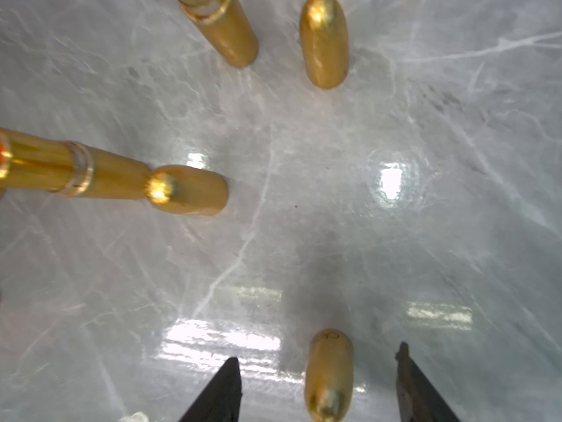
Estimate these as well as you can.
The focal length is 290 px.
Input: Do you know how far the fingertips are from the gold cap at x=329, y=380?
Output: 0.5 cm
